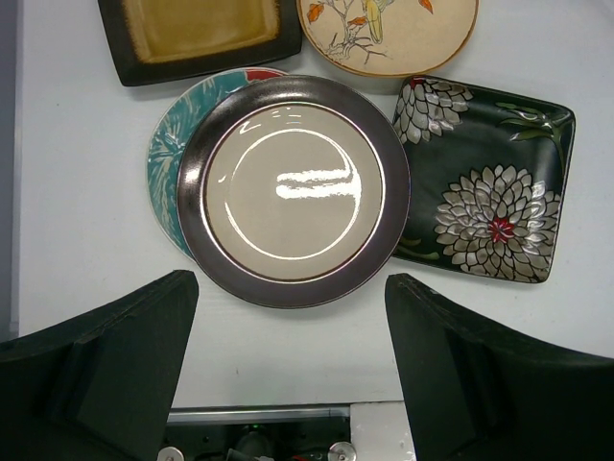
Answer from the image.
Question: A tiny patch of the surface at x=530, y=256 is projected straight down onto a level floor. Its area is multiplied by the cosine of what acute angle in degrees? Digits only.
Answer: 21

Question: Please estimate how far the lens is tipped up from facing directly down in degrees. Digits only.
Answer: 3

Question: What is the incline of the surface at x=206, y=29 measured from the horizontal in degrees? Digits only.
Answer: 2

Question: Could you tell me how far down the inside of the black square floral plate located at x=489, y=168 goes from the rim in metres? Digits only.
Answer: 0.018

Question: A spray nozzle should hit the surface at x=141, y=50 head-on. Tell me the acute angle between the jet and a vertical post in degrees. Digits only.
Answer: 25

